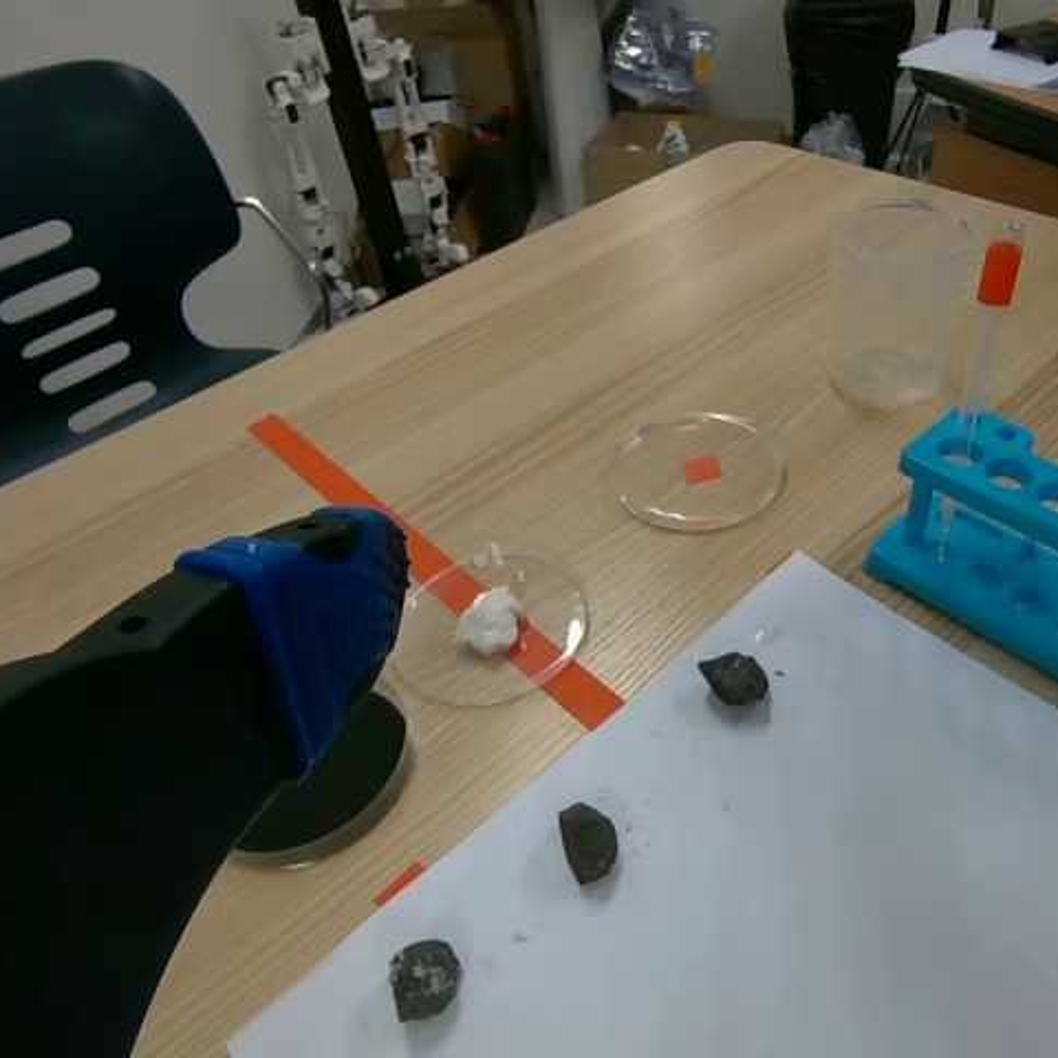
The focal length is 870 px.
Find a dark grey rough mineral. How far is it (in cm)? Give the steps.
Position in the image: (426, 975)
Edge pixels: (417, 942), (435, 1015)
Apparent size = √((435 - 417)² + (1015 - 942)²) = 75 px
Physical size ≈ 2.3 cm
Depth = focal length · physical size / apparent size = 870 · 2.3 / 75 = 26.7 cm
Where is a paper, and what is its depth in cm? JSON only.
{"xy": [962, 54], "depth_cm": 92.7}
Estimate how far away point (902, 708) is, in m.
0.351
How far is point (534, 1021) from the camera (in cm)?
27.5
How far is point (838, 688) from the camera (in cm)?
36.0
